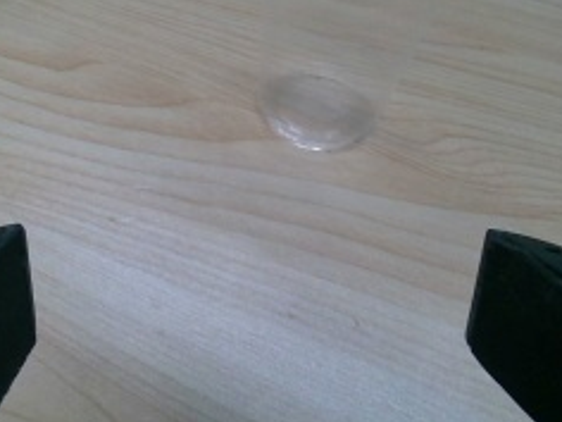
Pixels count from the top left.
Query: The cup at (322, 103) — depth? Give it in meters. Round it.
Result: About 0.19 m from the camera.
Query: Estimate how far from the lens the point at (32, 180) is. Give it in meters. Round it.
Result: Roughly 0.18 m from the viewpoint.
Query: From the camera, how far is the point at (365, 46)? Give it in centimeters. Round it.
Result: I'd say 17 cm.
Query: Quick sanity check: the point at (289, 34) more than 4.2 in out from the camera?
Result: yes
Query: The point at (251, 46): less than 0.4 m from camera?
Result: yes
